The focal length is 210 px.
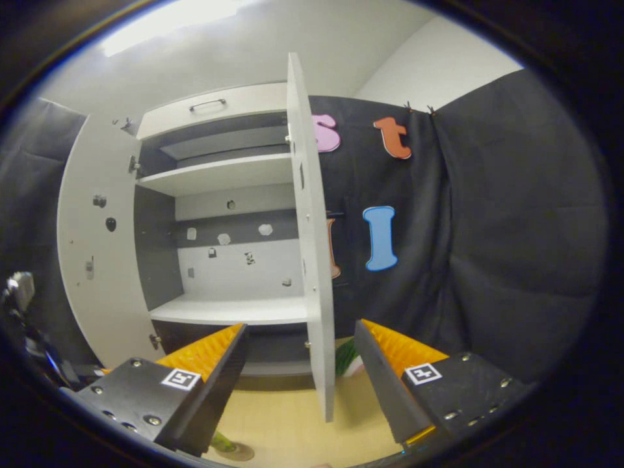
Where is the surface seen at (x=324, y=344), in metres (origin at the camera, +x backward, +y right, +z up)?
(-0.224, 0.018, -0.155)

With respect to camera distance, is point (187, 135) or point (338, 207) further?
point (338, 207)

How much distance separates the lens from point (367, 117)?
2.980 ft

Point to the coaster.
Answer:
[238, 454]

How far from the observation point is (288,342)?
681 mm

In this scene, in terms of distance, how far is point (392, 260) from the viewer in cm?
97.0

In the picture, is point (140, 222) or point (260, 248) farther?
point (260, 248)

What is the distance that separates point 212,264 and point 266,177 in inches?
17.48

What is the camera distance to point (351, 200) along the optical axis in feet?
3.01

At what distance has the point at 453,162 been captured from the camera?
2.963 ft

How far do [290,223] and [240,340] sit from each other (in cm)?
69.1

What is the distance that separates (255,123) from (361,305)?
993 millimetres

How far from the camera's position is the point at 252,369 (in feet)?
1.67

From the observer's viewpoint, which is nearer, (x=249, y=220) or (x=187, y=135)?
(x=187, y=135)

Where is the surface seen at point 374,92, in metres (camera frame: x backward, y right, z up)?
(-1.438, 0.605, 1.476)

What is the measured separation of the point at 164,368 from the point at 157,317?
1.972ft

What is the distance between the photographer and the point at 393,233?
95.9 cm

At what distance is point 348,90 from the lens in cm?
173.3
